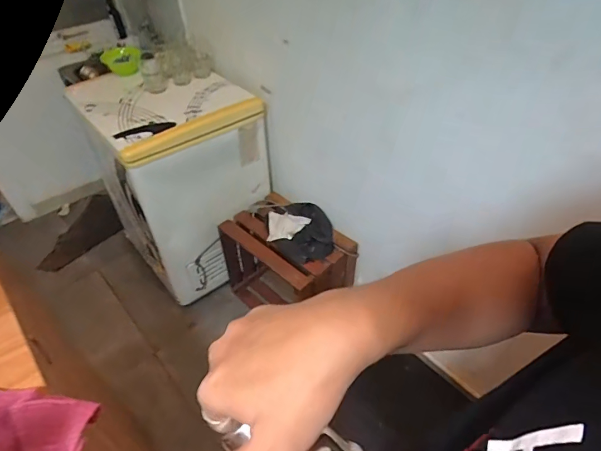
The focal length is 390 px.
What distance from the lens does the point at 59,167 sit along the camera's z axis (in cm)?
224.7

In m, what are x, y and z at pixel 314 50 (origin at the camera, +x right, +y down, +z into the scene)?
(0.049, -0.600, 1.350)

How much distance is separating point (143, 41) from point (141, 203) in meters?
1.318

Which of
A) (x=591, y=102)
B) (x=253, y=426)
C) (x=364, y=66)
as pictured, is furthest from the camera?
(x=364, y=66)

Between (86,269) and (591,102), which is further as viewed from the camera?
(86,269)

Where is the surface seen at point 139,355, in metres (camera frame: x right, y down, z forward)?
(-0.642, 0.517, 1.568)

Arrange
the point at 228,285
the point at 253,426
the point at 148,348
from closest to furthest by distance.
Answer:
the point at 253,426 < the point at 148,348 < the point at 228,285

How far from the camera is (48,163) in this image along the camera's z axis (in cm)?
222.1

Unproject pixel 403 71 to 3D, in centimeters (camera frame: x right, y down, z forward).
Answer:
(28.1, -42.0, 107.5)

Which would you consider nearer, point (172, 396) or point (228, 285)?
point (172, 396)

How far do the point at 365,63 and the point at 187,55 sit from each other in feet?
2.467

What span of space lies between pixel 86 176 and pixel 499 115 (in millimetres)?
2193

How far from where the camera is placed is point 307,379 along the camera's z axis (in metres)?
0.212

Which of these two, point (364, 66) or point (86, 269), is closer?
point (364, 66)

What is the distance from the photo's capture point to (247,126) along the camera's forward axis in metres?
1.443

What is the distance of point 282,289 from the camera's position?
179.7 centimetres

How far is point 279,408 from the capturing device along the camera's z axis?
210 millimetres

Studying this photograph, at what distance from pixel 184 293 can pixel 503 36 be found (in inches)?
55.94

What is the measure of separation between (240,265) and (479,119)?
1.098m

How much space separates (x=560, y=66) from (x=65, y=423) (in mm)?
1037

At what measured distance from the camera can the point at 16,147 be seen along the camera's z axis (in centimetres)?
212.5

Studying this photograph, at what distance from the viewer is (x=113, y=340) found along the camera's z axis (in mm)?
1686

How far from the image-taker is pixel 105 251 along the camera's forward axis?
2.042 meters
